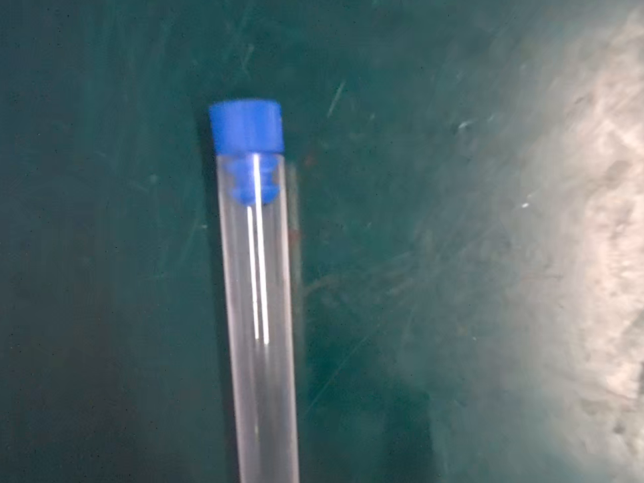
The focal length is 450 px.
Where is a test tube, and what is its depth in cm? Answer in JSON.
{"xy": [245, 122], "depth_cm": 9.6}
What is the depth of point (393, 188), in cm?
10.6
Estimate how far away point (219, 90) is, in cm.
10.4
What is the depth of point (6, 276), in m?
0.110
